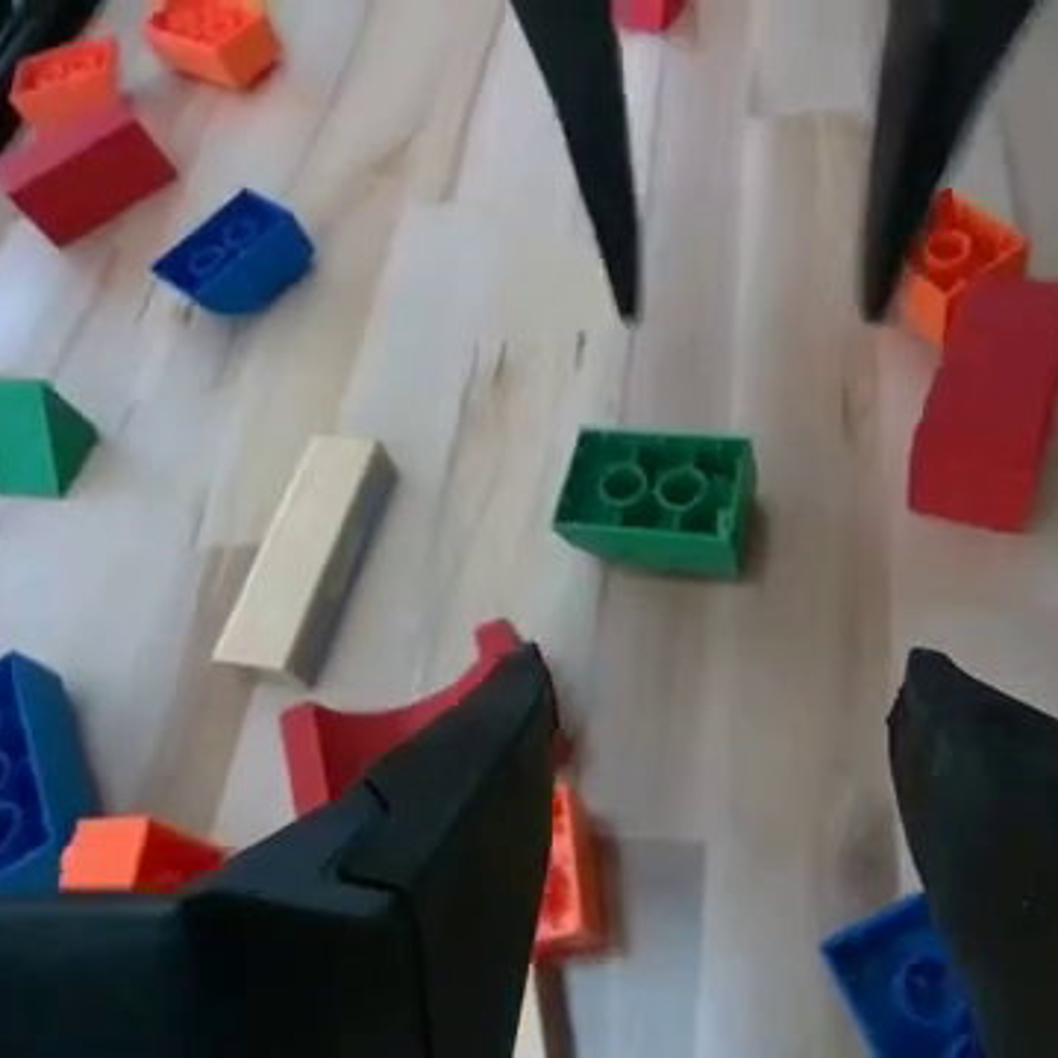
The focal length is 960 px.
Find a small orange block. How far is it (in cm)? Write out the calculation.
Position in the image: (971, 248)
Edge pixels: (920, 337), (992, 216)
Size in the image = √((992 - 920)² + (337 - 216)²) = 141 px
Physical size ≈ 3.9 cm
Distance = focal length × physical size / size in the image = 960 × 3.9 / 141 = 26.6 cm
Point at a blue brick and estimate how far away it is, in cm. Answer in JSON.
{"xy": [7, 777], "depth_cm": 24.4}
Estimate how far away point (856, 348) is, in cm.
28.5
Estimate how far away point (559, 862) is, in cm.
20.4
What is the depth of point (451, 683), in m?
0.255
